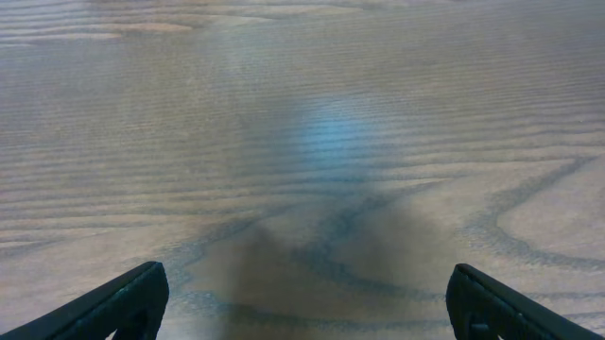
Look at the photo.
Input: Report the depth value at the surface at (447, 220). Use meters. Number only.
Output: 0.20
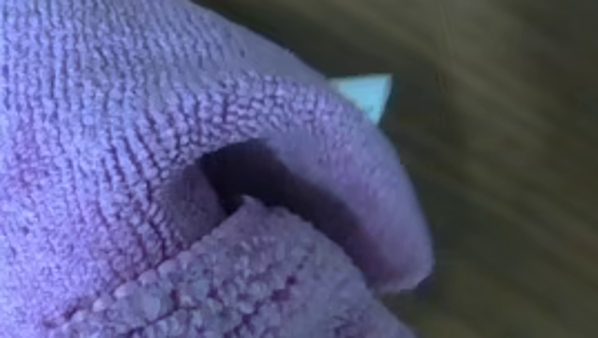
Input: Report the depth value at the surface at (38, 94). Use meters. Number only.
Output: 0.12
